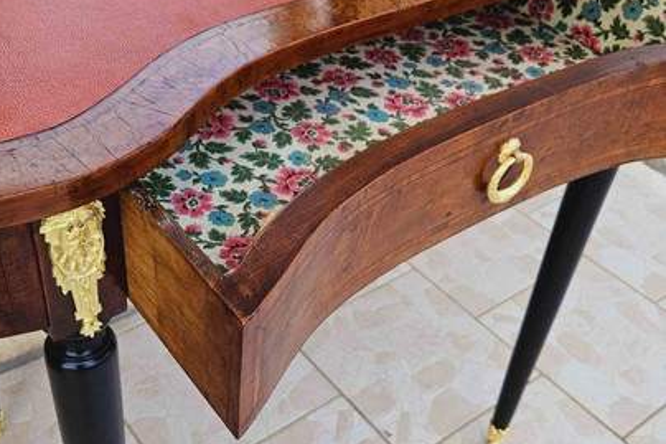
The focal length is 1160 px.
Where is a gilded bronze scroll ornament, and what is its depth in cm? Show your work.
Pixel: (78, 259)
Opposite edges: (73, 210), (88, 335)
Span in the image = √((88 − 73)² + (335 − 210)²) = 126 px
Actual span ≈ 12.6 cm
Distance from the camera = focal length × actual span / span in the image = 1160 × 12.6 / 126 = 116.0 cm
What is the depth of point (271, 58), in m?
1.196
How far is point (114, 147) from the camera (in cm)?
107.0
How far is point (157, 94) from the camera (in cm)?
112.6
